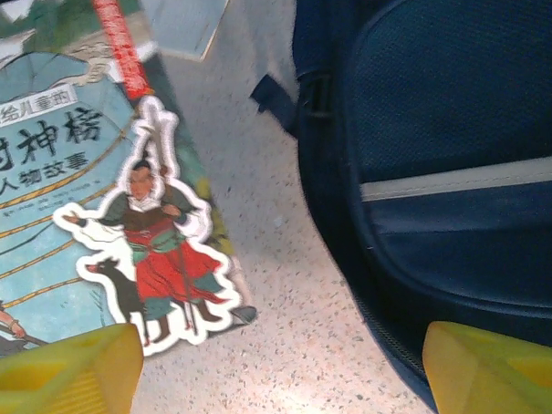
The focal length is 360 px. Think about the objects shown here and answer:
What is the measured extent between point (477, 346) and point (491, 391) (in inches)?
0.40

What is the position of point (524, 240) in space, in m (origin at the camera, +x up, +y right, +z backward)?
(-0.013, 0.100, -0.143)

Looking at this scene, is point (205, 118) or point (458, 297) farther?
point (205, 118)

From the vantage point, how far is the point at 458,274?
0.155 metres

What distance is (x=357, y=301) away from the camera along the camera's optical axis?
192mm

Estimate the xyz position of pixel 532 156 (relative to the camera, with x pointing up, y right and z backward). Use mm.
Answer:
(20, 104, -143)

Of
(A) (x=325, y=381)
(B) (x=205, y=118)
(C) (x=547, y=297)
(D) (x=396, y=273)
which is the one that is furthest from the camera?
(B) (x=205, y=118)

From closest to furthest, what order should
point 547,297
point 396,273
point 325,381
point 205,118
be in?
point 547,297 → point 396,273 → point 325,381 → point 205,118

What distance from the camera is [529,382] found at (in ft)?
0.202

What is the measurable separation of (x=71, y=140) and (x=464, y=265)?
0.695ft

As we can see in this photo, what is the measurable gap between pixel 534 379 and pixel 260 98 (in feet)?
0.849

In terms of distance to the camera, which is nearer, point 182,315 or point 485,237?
point 485,237

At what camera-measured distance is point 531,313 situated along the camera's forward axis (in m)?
0.137

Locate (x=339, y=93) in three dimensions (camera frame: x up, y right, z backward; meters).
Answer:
(0.066, 0.037, -0.207)

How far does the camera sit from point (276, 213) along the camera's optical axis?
0.295 m

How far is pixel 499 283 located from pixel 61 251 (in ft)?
0.707

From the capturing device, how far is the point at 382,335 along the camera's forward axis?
0.176m

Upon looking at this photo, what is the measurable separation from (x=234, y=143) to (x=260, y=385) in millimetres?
208

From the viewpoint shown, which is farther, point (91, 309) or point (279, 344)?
point (279, 344)

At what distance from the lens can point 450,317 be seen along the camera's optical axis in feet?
0.533

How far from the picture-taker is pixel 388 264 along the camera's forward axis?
17.8cm

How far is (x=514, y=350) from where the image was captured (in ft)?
0.236

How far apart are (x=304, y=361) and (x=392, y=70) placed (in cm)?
20.0
